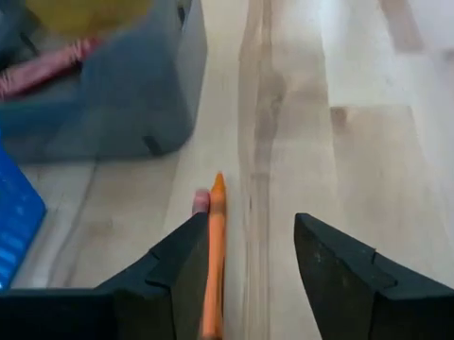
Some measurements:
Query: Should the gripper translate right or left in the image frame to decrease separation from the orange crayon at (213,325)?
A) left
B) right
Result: A)
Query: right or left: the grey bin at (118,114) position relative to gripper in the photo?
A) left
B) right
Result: A)
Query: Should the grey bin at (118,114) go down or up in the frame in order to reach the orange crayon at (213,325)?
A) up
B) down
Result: B)
